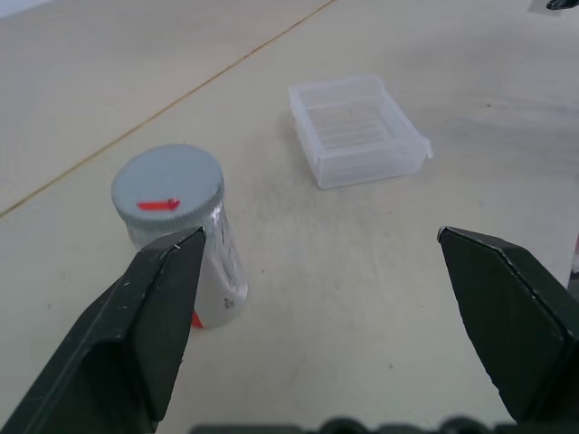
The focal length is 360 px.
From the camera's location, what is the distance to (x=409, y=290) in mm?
236

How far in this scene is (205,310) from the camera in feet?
0.684

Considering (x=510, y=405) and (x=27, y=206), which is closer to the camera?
(x=510, y=405)

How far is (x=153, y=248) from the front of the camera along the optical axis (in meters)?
0.080

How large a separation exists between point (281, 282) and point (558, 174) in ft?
0.856

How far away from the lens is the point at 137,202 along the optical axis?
5.83 inches

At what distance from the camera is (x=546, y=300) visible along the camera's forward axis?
6.3 centimetres

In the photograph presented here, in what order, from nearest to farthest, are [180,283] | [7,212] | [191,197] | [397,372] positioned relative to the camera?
[180,283] < [191,197] < [397,372] < [7,212]

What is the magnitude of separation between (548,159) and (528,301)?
32.2 cm

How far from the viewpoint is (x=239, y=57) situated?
0.438 m

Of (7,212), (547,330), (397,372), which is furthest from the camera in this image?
(7,212)

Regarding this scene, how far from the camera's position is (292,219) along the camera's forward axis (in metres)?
0.276

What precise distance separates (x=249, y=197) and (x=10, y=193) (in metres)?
0.203

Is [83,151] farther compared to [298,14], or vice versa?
[298,14]

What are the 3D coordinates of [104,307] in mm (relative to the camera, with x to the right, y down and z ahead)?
(-34, 16, 63)

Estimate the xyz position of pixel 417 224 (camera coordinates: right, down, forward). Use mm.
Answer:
(97, 5, 272)

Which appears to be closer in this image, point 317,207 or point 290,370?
point 290,370

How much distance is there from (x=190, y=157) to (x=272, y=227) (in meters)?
0.115

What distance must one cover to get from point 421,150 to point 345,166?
0.219ft

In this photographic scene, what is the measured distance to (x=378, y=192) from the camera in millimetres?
293

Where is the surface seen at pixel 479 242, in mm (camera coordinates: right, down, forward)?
(44, 6, 83)

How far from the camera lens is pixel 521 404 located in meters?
0.068

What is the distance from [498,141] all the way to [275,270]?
249 millimetres
